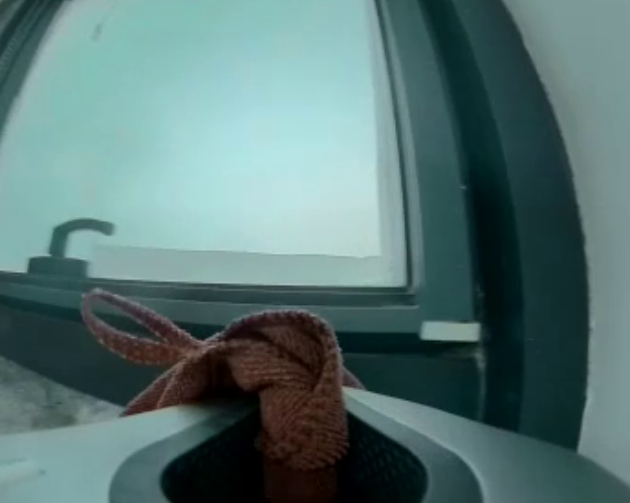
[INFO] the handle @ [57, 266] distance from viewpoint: 24.2 centimetres
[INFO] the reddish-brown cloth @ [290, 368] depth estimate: 8.3 centimetres
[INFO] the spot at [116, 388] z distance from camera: 18.1 centimetres
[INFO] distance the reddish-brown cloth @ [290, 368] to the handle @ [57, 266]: 32.4 centimetres
